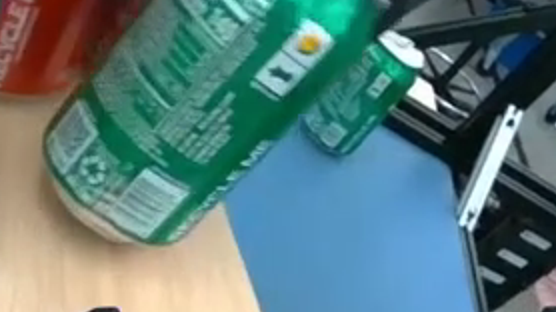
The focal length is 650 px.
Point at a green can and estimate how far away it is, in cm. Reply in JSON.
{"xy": [255, 25], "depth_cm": 18.6}
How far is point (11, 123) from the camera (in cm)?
29.7
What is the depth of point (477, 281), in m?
0.729
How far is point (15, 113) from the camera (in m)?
0.302
